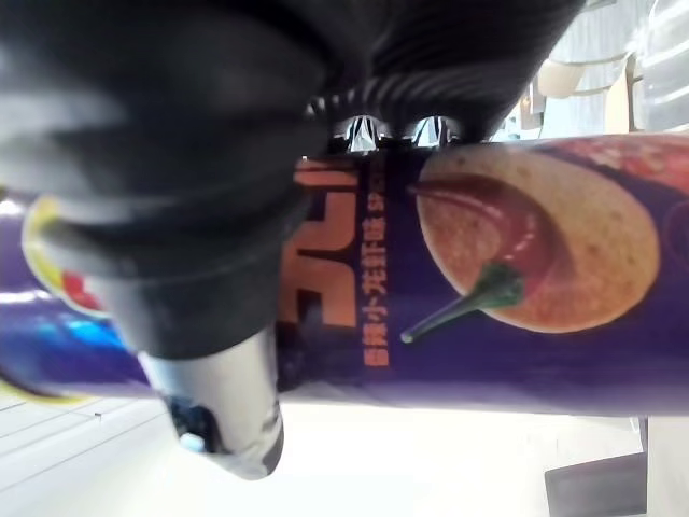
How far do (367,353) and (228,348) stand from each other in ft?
0.107

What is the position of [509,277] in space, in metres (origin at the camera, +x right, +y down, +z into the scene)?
(0.040, 0.001, 0.074)

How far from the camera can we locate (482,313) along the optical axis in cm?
7.5

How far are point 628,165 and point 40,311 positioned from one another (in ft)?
0.495

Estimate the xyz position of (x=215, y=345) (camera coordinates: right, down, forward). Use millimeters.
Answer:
(-23, 15, 64)

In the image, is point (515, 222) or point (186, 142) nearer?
point (186, 142)

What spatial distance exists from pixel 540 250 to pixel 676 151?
4.4cm

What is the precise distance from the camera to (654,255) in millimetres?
71

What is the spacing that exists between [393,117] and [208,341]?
71 millimetres

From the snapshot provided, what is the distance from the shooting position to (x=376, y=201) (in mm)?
80

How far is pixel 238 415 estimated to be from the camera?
0.244 ft

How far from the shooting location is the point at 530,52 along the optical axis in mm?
62

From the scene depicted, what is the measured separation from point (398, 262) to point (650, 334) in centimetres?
5.7

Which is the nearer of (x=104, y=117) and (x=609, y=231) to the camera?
(x=104, y=117)

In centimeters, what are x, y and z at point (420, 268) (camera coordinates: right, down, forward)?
(2.0, 0.0, 7.7)

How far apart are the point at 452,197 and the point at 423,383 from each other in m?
0.046

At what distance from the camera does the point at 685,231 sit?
0.070 metres

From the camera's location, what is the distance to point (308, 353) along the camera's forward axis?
81 millimetres

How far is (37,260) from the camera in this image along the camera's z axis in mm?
82

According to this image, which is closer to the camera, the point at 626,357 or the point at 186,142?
the point at 186,142

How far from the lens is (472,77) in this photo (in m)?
0.070
